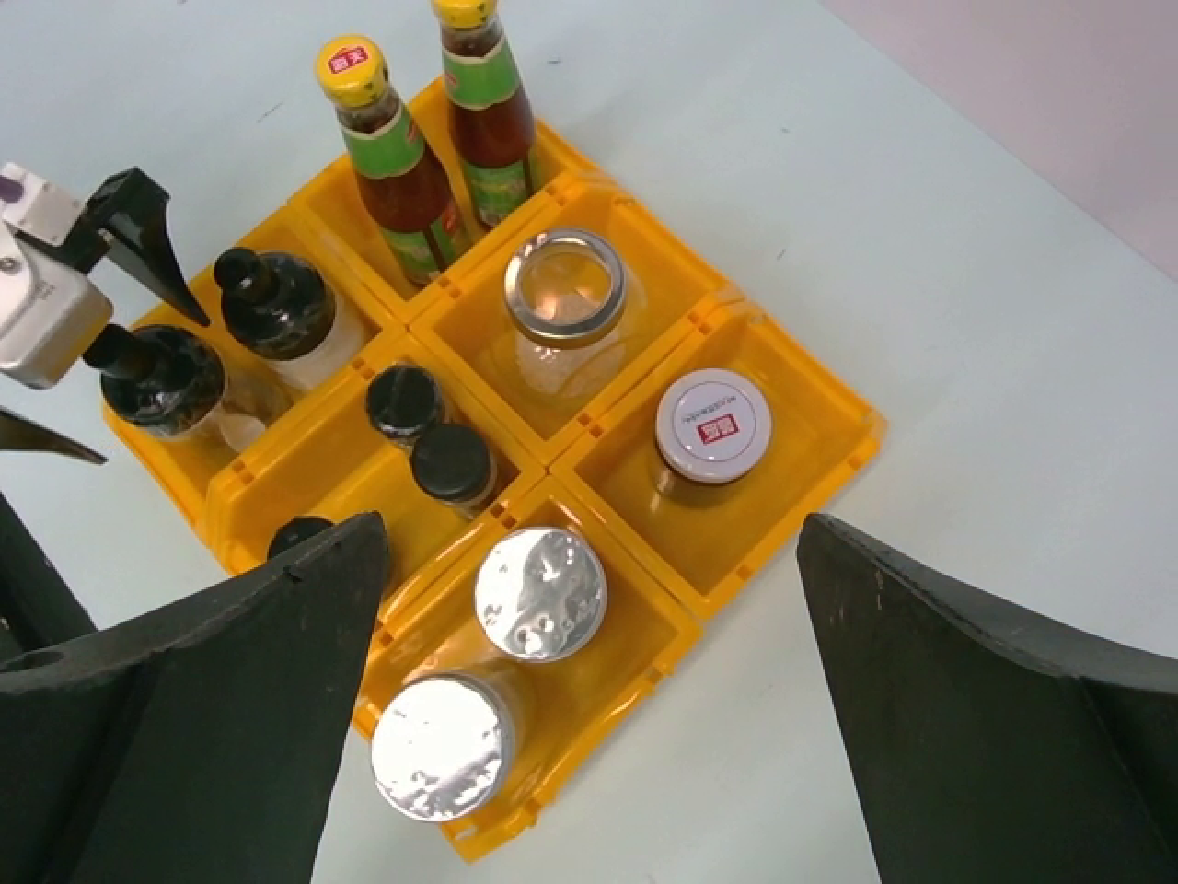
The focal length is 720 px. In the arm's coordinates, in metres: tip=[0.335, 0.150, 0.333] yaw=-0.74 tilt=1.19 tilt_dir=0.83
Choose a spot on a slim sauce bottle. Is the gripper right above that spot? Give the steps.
Slim sauce bottle: at (407, 194)
Going straight down, the gripper lands at: (595, 598)
Gap right in the image ≈ -0.106 m
Gap up in the image ≈ 0.227 m
Image right, in the arm's axes = (cos(yaw), sin(yaw)) = (cos(-0.74), sin(-0.74)) = (0.738, -0.674)
Image up, in the arm's axes = (-sin(yaw), cos(yaw)) = (0.674, 0.738)
Move = gap right × image right + gap up × image up = -0.106 × (0.738, -0.674) + 0.227 × (0.674, 0.738) = (0.075, 0.239) m
Target = tip + move = (0.335, 0.150) + (0.075, 0.239) = (0.410, 0.389) m
Length of the move = √(0.075² + 0.239²) = 0.250 m
Lined up (within 0.02 m)? 0.250 ≥ 0.02, so no
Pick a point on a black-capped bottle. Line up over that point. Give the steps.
Black-capped bottle: at (284, 314)
Going straight down, the gripper lands at: (595, 598)
Gap right in the image ≈ -0.167 m
Gap up in the image ≈ 0.153 m
Image right, in the arm's axes = (cos(yaw), sin(yaw)) = (cos(-0.74), sin(-0.74)) = (0.738, -0.674)
Image up, in the arm's axes = (-sin(yaw), cos(yaw)) = (0.674, 0.738)
Move = gap right × image right + gap up × image up = -0.167 × (0.738, -0.674) + 0.153 × (0.674, 0.738) = (-0.020, 0.225) m
Target = tip + move = (0.335, 0.150) + (-0.020, 0.225) = (0.315, 0.375) m
Length of the move = √((-0.020)² + 0.225²) = 0.226 m
Already lined up (within 0.02 m)? 0.226 ≥ 0.02, so no
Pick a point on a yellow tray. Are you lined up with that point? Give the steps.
Yellow tray: at (681, 547)
Going straight down, the gripper lands at: (595, 598)
Gap right in the image ≈ 0.054 m
Gap up in the image ≈ 0.045 m
Image right, in the arm's axes = (cos(yaw), sin(yaw)) = (cos(-0.74), sin(-0.74)) = (0.738, -0.674)
Image up, in the arm's axes = (-sin(yaw), cos(yaw)) = (0.674, 0.738)
Move = gap right × image right + gap up × image up = 0.054 × (0.738, -0.674) + 0.045 × (0.674, 0.738) = (0.070, -0.003) m
Target = tip + move = (0.335, 0.150) + (0.070, -0.003) = (0.405, 0.147) m
Length of the move = √(0.070² + (-0.003)²) = 0.070 m
Lined up (within 0.02 m)? 0.070 ≥ 0.02, so no
